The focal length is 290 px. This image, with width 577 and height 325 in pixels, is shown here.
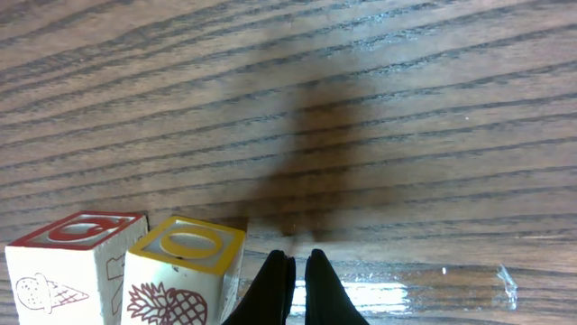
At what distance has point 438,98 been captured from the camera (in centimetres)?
9.3

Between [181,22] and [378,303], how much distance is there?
123 mm

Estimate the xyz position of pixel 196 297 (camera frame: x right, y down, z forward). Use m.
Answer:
(-0.026, 0.038, 0.083)

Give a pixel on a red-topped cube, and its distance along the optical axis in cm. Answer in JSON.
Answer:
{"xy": [72, 271], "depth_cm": 8.6}

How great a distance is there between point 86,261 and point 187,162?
0.141 ft

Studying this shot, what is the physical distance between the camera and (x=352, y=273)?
0.357 ft

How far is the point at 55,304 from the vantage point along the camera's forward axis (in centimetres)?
9.0

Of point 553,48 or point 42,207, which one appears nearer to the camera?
point 553,48

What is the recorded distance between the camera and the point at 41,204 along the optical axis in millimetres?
119

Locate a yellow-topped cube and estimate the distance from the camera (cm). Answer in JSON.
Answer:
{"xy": [185, 271], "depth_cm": 8.2}

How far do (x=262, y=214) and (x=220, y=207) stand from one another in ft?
0.053

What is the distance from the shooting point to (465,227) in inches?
3.95

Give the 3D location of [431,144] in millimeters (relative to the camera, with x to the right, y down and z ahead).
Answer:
(47, -6, 96)

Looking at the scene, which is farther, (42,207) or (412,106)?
(42,207)

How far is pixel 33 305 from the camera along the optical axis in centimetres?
9.1

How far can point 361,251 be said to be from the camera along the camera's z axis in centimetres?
10.7

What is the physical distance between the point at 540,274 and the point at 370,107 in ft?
0.273

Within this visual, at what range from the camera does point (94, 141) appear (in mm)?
110
